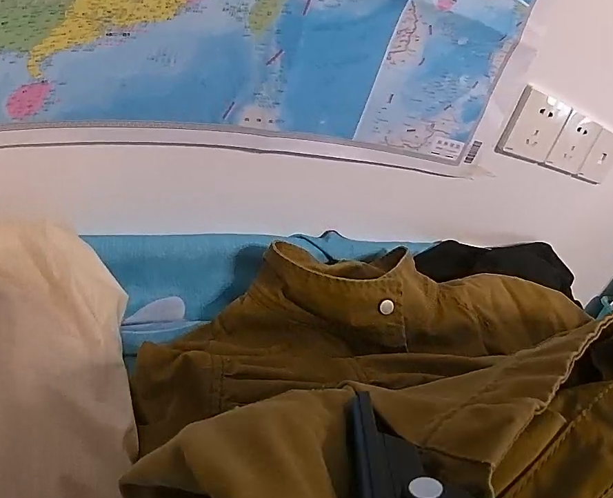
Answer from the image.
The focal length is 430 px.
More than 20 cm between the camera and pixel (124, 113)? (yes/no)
Yes.
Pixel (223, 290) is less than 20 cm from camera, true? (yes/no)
No.
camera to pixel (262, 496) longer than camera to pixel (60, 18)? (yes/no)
No.
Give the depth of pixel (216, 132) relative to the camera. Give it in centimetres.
Around 33.4 cm.
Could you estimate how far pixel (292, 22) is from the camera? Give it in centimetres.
Around 29.1 cm.
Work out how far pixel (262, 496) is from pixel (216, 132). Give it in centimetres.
Around 30.7 cm.
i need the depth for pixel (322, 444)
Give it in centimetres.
Around 9.1 cm.
